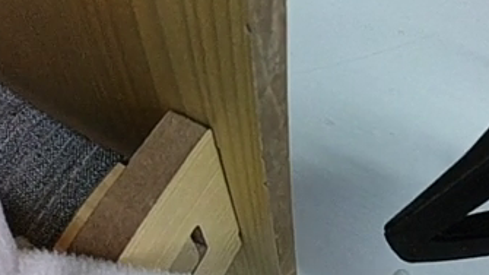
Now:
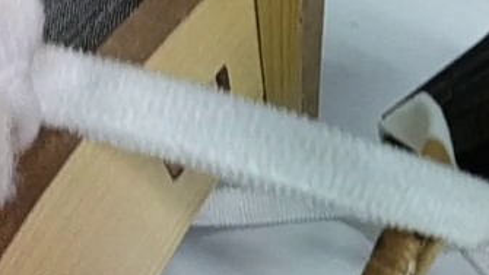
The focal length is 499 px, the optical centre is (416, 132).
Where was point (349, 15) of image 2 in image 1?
[324, 112]
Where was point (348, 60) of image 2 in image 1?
[324, 161]
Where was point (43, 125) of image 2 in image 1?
out of view
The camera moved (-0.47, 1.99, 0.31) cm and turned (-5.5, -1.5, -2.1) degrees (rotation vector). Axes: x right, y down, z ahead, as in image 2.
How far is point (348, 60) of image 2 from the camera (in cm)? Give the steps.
Same point in image 1: (324, 161)
Lens distortion: small
Without the rotation = (324, 161) rotated by (5.5, 1.5, 2.1) degrees = (337, 110)
Parallax in y = 110 - 60 = 50 px
Pixels from centre = 110 - 132 = -22 px
Depth = (focal length × move down - pixels from centre × move ahead) / parallax = (499 × 1.99 - (-22) × 0.31) / 50 = (993.01 - (-6.82)) / 50 = 999.83 / 50 = 20.0 cm
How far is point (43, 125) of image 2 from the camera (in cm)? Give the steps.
Same point in image 1: out of view, so can't triangulate
Depth by eye ≈ 5.3 cm
